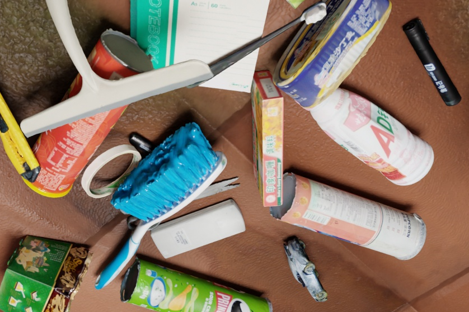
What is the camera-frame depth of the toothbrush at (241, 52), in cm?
57.0
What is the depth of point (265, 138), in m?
0.632
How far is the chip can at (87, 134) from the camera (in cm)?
60.9
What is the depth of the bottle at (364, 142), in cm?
65.3
